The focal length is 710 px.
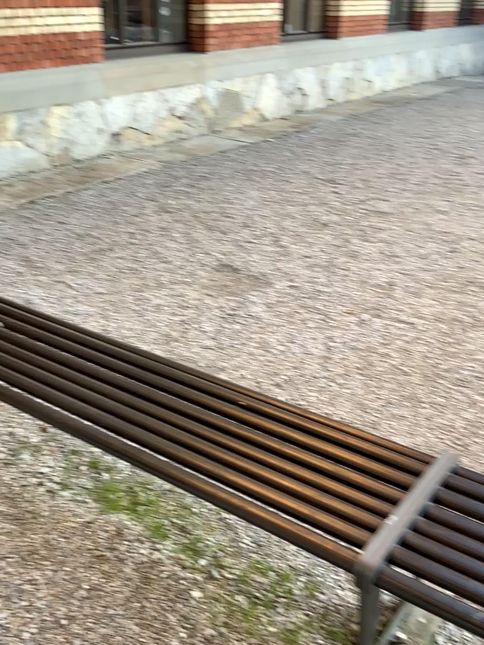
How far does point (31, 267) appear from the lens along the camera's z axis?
449 cm

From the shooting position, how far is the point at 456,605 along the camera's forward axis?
4.69 feet

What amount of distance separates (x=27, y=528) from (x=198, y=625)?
0.70 m

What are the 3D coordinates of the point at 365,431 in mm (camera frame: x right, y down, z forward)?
(467, 411, 2682)

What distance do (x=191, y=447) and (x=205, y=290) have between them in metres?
2.41

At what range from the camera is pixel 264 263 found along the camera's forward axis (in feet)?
15.2

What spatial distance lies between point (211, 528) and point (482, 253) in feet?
10.9

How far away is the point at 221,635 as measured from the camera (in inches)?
75.8

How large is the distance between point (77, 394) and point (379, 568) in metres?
1.05

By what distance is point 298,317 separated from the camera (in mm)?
3922

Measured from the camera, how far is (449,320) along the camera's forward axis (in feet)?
12.9

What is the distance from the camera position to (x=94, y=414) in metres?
2.02

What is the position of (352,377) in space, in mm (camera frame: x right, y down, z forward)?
(514, 257, 3318)

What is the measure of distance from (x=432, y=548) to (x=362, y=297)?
271 centimetres

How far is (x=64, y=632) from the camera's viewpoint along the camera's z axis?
1904 mm

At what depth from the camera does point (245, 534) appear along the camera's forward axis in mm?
2304

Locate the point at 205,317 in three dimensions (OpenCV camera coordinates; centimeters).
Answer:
(-20, -3, 390)
